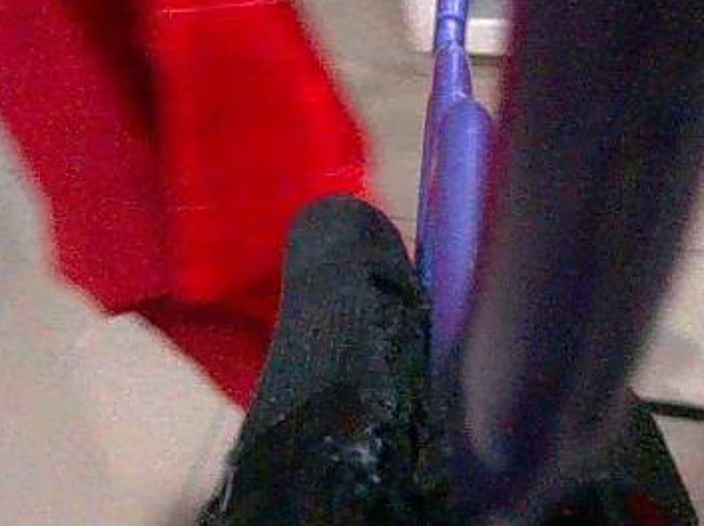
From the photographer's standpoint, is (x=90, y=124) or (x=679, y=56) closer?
(x=679, y=56)

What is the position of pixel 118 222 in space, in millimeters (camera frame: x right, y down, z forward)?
(-112, -20, 385)

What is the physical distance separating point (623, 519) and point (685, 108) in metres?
0.032

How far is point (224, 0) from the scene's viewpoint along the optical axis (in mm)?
287

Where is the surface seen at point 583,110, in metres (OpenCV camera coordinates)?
(0.017, -0.011, 0.059)

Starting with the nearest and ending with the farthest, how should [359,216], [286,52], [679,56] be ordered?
[679,56], [359,216], [286,52]

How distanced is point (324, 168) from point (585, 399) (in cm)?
27.5

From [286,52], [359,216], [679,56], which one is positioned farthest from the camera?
[286,52]

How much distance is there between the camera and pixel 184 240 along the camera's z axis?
346 millimetres

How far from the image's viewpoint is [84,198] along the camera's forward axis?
0.376m

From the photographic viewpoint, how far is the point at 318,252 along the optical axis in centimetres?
8.3

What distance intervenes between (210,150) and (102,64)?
0.229 ft

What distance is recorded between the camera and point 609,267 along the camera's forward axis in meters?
0.060

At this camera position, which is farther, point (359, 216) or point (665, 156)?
point (359, 216)

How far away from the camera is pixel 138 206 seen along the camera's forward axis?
0.382 metres

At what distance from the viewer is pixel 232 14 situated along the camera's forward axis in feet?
0.953

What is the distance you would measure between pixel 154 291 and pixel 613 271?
1.191 ft

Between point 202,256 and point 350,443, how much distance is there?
296mm

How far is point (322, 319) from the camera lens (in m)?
0.072

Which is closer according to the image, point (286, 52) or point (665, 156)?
point (665, 156)

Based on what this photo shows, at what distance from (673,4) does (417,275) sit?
37 mm

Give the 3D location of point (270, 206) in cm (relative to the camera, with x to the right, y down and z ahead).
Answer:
(-3.5, -2.4, 33.8)

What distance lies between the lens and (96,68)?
0.341 metres
